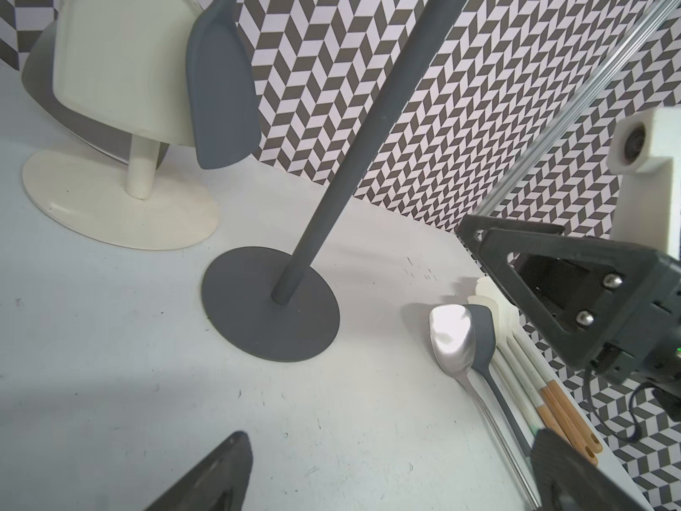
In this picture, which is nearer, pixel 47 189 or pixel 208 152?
pixel 208 152

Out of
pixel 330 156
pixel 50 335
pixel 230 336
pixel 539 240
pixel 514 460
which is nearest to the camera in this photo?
pixel 539 240

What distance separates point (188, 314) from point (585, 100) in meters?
0.887

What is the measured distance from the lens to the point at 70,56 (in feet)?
0.659

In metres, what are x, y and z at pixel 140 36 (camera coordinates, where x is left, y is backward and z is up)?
(0.126, -0.211, 0.131)

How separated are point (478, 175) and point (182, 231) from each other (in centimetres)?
68.2

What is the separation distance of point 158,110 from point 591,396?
2.705 feet

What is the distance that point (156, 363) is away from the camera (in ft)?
0.739

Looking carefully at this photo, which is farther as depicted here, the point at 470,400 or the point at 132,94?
the point at 470,400

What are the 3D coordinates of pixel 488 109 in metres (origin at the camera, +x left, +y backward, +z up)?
(-0.320, -0.594, 0.292)

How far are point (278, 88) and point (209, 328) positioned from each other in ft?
1.178

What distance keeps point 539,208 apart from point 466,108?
13.23 inches

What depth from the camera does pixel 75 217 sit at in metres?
0.276

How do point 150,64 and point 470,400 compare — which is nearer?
point 150,64

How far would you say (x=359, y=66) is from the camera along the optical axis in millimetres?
471

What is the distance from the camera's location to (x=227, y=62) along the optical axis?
0.237 meters

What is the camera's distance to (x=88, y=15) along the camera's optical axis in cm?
19.6

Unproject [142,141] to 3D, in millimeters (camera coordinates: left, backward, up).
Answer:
(172, -284, 93)

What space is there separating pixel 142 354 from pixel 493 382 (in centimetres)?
42.5

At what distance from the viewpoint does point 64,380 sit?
196 millimetres

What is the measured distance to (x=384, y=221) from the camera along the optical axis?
0.636 metres

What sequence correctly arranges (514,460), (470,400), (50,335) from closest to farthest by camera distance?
1. (50,335)
2. (514,460)
3. (470,400)

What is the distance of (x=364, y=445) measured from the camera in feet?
0.826
